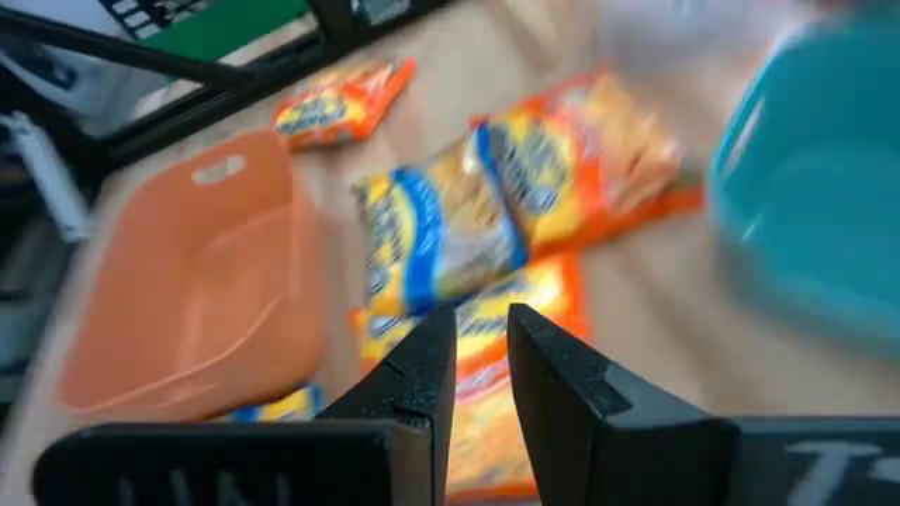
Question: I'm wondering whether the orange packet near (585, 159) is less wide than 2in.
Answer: No.

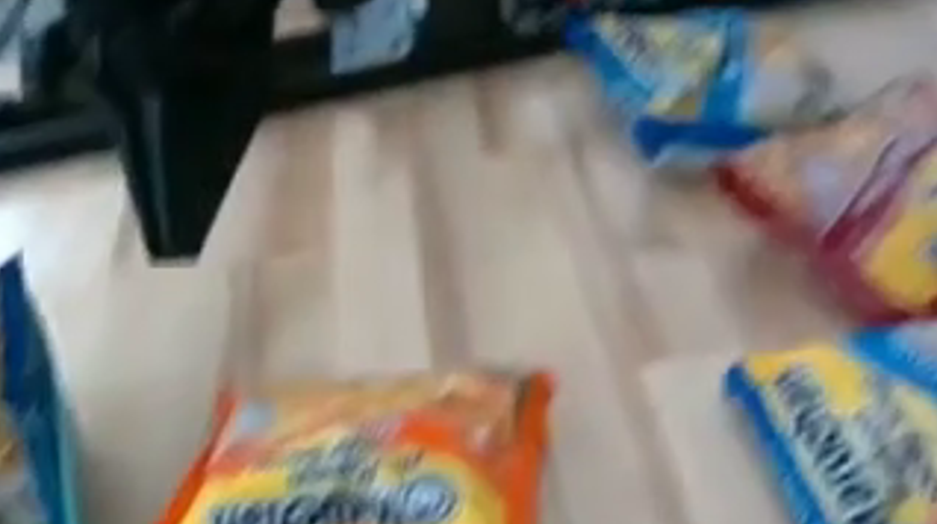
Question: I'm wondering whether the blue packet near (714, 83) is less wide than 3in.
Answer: No.

